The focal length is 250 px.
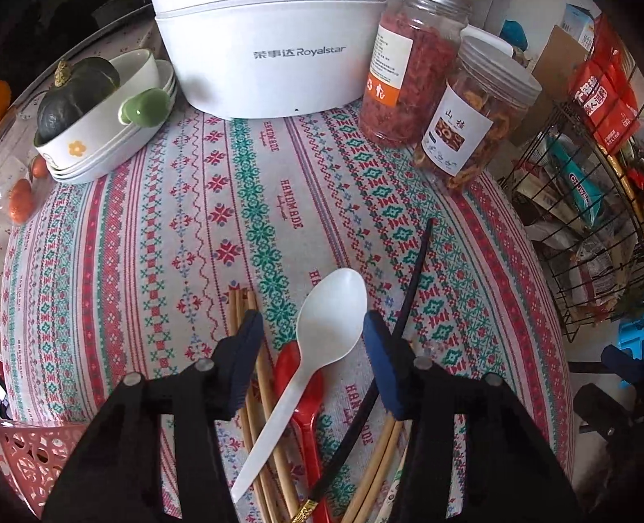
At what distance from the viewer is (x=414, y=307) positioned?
0.147 metres

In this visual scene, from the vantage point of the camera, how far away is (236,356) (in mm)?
81

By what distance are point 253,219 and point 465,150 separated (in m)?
0.150

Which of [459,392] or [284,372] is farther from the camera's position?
[284,372]

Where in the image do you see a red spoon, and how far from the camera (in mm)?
(310, 404), 118 mm

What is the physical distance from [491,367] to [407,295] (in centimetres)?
8.4

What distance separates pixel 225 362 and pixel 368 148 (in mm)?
185

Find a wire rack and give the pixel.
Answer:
(590,225)

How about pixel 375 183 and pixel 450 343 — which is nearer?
pixel 450 343

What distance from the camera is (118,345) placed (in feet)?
0.393

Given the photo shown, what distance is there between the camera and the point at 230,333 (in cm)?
13.2

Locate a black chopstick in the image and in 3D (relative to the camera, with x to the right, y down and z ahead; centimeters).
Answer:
[409, 290], at (5.4, 1.8, 14.8)

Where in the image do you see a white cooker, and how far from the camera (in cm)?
[262,57], 12.4 cm

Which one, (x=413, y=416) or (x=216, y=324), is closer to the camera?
(x=413, y=416)

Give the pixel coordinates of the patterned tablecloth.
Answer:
(159, 241)

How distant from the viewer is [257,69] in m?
0.133

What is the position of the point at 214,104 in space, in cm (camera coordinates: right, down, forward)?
(-9.0, -13.2, 16.9)

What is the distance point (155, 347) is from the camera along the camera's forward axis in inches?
4.87

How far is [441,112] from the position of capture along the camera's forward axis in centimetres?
13.2

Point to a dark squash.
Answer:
(73, 98)

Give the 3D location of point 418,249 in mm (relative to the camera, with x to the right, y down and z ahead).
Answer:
(66, -8, 162)

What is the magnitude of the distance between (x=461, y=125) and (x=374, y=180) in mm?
78

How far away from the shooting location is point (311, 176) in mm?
175
